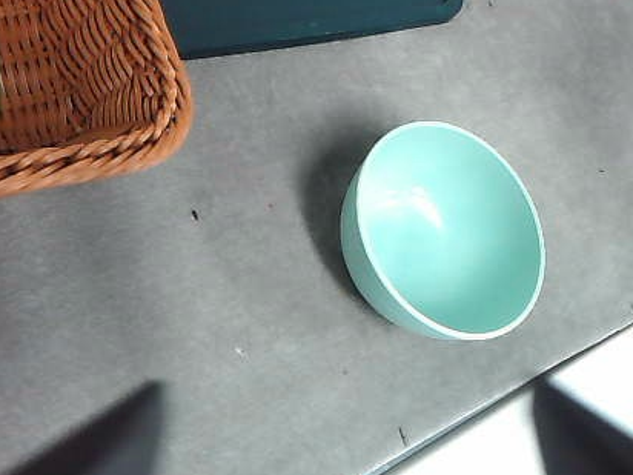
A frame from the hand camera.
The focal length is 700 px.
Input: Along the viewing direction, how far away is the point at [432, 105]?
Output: Approximately 461 millimeters.
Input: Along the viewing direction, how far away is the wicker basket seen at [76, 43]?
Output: Approximately 332 millimeters.
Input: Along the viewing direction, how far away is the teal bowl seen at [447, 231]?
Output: Approximately 420 millimeters.
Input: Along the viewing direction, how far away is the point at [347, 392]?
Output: Approximately 365 millimeters.
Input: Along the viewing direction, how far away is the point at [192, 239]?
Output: Approximately 351 millimeters.
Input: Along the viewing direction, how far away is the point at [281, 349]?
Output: Approximately 355 millimeters.
